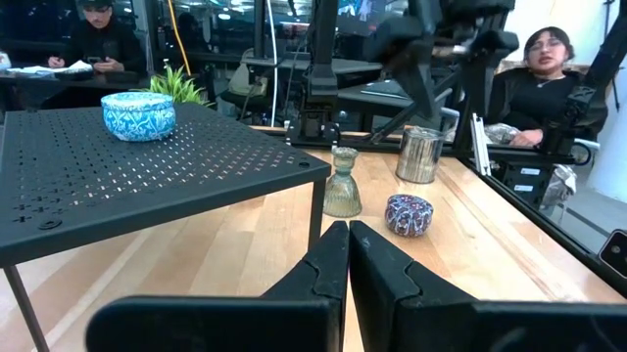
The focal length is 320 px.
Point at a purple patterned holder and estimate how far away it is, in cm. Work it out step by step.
Pixel: (409, 209)
Endpoints: (386, 211), (430, 221)
Size in the image = sqrt((430 - 386)^2 + (221 - 211)^2) = 45 px
True size ≈ 5.8 cm
Distance from the camera = focal length * true size / size in the image = 320 * 5.8 / 45 = 41.2 cm
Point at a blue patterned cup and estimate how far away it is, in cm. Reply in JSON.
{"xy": [138, 111], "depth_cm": 28.4}
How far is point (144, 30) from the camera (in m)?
2.657
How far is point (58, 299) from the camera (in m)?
0.292
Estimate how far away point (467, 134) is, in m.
0.745
